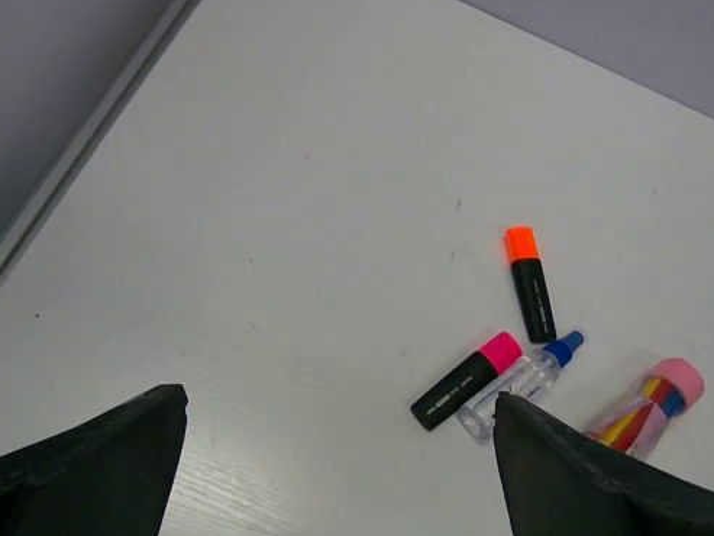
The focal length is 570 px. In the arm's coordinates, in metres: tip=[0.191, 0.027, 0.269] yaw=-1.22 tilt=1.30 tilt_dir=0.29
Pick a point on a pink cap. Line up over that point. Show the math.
Pink cap: pixel (675, 370)
Where the gripper would land: (258, 512)
Offset right in the picture ~ 0.330 m
Offset up in the picture ~ 0.123 m
Picture right, in the arm's axes = (cos(yaw), sin(yaw)) = (cos(-1.22), sin(-1.22)) = (0.344, -0.939)
Picture up, in the arm's axes = (-sin(yaw), cos(yaw)) = (0.939, 0.344)
Move = offset right * picture right + offset up * picture up = 0.330 * (0.344, -0.939) + 0.123 * (0.939, 0.344) = (0.229, -0.268) m
New position = tip + move = (0.191, 0.027) + (0.229, -0.268) = (0.420, -0.241) m
Distance to move = sqrt(0.229**2 + (-0.268)**2) = 0.353 m
Lined up to begin with (within 0.02 m)? 0.353 >= 0.02, so no
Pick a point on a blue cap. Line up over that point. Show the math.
Blue cap: pixel (564, 348)
Where the gripper would land: (258, 512)
Offset right in the picture ~ 0.228 m
Offset up in the picture ~ 0.133 m
Picture right, in the arm's axes = (cos(yaw), sin(yaw)) = (cos(-1.22), sin(-1.22)) = (0.344, -0.939)
Picture up, in the arm's axes = (-sin(yaw), cos(yaw)) = (0.939, 0.344)
Move = offset right * picture right + offset up * picture up = 0.228 * (0.344, -0.939) + 0.133 * (0.939, 0.344) = (0.203, -0.168) m
New position = tip + move = (0.191, 0.027) + (0.203, -0.168) = (0.394, -0.141) m
Distance to move = sqrt(0.203**2 + (-0.168)**2) = 0.264 m
Lined up to begin with (within 0.02 m)? 0.264 >= 0.02, so no
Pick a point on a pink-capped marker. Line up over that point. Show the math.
Pink-capped marker: pixel (501, 351)
Where the gripper would land: (258, 512)
Offset right in the picture ~ 0.177 m
Offset up in the picture ~ 0.127 m
Picture right, in the arm's axes = (cos(yaw), sin(yaw)) = (cos(-1.22), sin(-1.22)) = (0.344, -0.939)
Picture up, in the arm's axes = (-sin(yaw), cos(yaw)) = (0.939, 0.344)
Move = offset right * picture right + offset up * picture up = 0.177 * (0.344, -0.939) + 0.127 * (0.939, 0.344) = (0.180, -0.123) m
New position = tip + move = (0.191, 0.027) + (0.180, -0.123) = (0.371, -0.096) m
Distance to move = sqrt(0.180**2 + (-0.123)**2) = 0.218 m
Lined up to begin with (within 0.02 m)? 0.218 >= 0.02, so no
